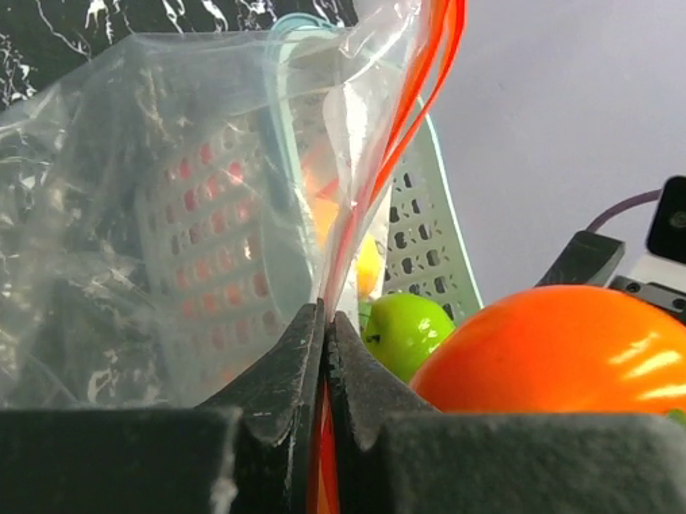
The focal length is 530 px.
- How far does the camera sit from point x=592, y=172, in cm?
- 69.1cm
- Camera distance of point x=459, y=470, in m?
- 0.032m
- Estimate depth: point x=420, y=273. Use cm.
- 41.1cm
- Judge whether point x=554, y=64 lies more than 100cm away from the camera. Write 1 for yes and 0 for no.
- 0
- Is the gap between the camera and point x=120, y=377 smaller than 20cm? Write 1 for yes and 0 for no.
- 0
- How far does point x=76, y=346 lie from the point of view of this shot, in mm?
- 319mm
